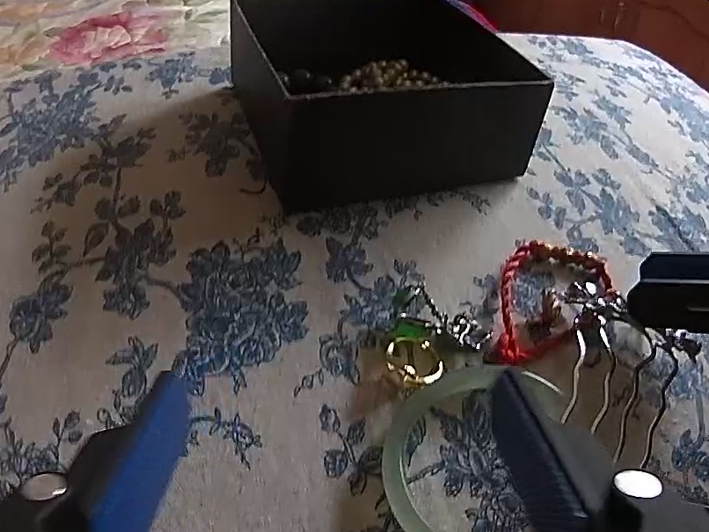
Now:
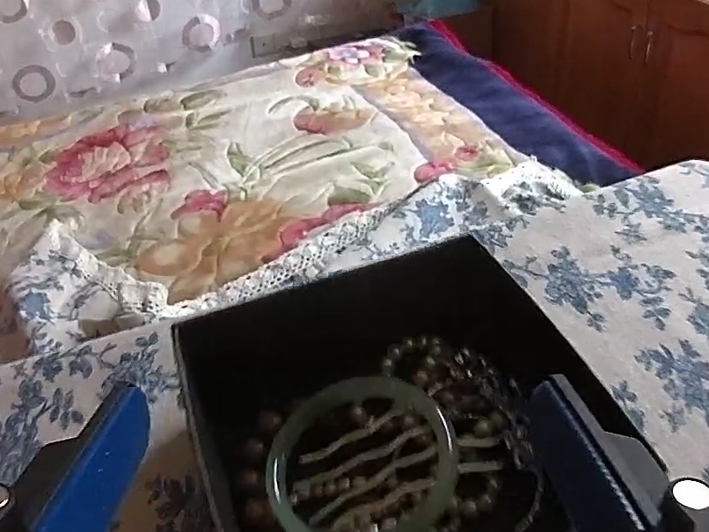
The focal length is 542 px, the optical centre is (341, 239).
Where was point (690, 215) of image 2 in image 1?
[605, 62]
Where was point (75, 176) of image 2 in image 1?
[77, 48]
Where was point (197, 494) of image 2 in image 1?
[221, 122]
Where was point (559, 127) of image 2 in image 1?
hidden
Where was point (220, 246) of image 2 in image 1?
hidden
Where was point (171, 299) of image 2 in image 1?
hidden
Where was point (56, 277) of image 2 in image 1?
hidden
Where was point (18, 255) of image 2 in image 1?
hidden
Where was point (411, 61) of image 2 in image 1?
out of view
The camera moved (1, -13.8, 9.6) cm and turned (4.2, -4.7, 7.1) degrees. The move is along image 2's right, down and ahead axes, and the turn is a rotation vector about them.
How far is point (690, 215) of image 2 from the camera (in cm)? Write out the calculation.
Same point in image 1: (605, 62)
Lens distortion: too large to triangulate
Estimated depth: about 30.9 cm
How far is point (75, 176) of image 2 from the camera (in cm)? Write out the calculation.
Same point in image 1: (77, 48)
Lens distortion: too large to triangulate
Estimated depth: about 97.7 cm
